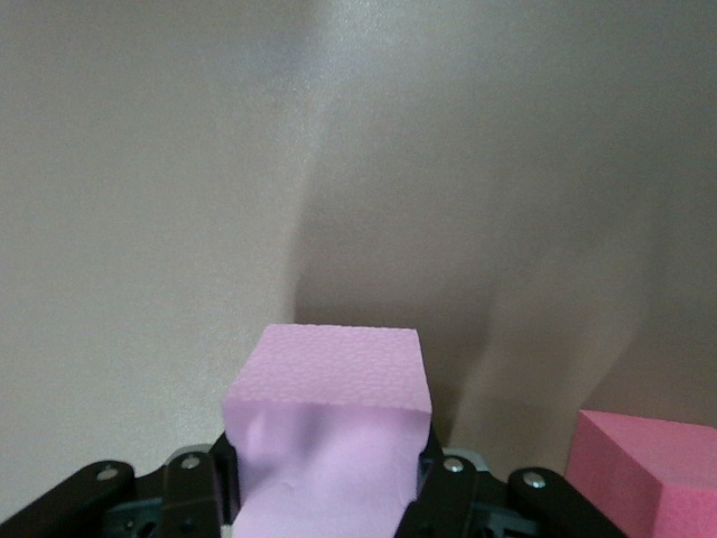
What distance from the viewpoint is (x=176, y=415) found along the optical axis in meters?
0.20

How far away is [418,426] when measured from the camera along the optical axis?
0.402ft

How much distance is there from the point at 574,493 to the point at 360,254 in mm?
117

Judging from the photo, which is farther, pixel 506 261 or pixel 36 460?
pixel 36 460

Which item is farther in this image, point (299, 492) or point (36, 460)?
point (36, 460)

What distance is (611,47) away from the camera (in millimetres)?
173

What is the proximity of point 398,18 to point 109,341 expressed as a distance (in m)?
0.19

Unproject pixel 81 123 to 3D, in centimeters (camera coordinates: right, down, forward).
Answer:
(-12.0, -6.4, 18.4)

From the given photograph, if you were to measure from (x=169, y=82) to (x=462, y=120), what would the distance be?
123 mm

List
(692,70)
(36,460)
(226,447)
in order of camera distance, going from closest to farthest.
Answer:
1. (226,447)
2. (692,70)
3. (36,460)

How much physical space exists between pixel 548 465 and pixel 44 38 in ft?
0.94

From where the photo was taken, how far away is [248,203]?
0.19 m

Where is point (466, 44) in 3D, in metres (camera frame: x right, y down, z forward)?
(0.042, -0.093, 0.175)

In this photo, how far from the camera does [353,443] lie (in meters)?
0.12

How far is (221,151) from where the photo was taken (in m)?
0.18

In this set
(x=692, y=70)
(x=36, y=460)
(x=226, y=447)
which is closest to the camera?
(x=226, y=447)

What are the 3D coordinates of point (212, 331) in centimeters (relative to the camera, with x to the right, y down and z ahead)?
(-6.8, 2.6, 19.5)

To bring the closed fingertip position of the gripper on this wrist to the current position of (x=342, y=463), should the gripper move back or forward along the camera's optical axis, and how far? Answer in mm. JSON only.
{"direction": "back", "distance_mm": 40}

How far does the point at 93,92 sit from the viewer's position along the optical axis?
0.596 feet

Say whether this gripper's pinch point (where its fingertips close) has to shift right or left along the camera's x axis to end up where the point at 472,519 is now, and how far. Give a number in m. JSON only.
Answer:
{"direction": "right", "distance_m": 0.034}

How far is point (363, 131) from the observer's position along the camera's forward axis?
18.1 centimetres

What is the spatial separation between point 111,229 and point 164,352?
60mm

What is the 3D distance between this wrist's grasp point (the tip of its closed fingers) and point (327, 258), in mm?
73

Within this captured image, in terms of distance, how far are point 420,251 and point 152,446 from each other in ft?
0.51

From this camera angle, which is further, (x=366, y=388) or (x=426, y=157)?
(x=426, y=157)

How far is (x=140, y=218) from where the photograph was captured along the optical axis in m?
0.19

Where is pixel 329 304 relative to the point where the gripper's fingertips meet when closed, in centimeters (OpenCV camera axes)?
(-0.4, -4.9, 2.8)
